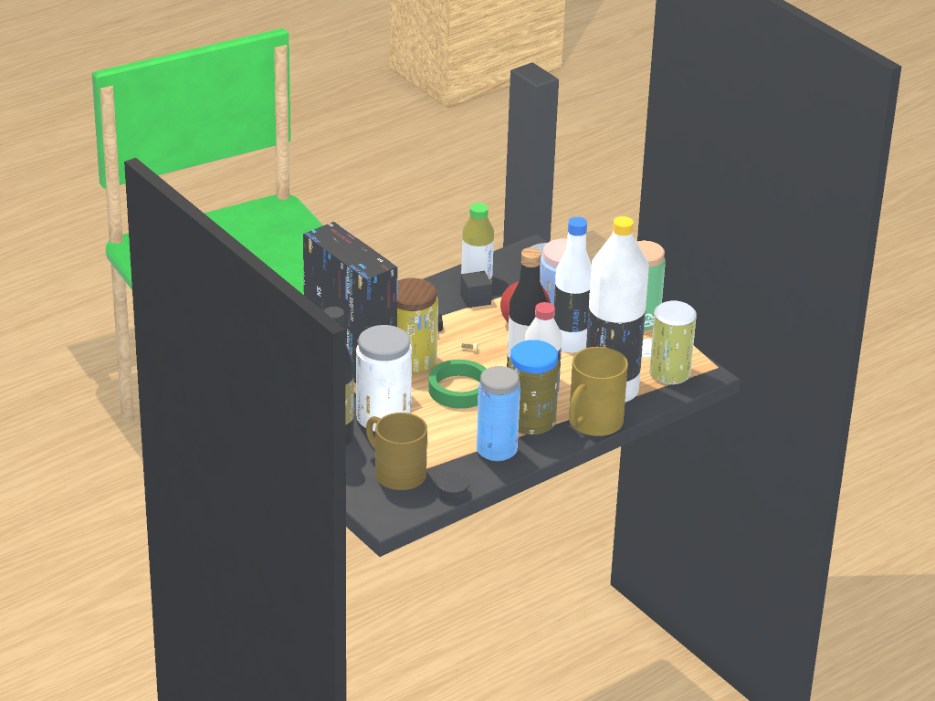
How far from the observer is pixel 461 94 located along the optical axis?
21.389ft

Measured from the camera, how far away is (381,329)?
3.791 meters

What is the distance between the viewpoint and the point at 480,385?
3725mm

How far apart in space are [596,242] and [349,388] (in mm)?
2336

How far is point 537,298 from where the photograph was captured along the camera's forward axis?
3.856 metres

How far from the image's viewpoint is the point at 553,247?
4060mm

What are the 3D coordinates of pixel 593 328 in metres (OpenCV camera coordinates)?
(0.196, -0.035, 3.843)

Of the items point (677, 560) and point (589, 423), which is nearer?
point (589, 423)

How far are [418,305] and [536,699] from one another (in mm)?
1117

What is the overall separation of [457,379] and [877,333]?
2017 mm

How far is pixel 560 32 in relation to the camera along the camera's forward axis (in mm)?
6635

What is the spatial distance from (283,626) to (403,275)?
7.151 feet

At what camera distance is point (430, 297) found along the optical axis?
153.25 inches

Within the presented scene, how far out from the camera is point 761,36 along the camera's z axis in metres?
4.029

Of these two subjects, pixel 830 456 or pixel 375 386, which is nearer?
pixel 375 386

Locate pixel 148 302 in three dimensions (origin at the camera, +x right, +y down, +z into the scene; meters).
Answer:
(-0.485, -0.073, 3.774)

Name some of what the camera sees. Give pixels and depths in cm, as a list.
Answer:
- bottle (619,299): 379.1 cm
- block (476,289): 409.5 cm
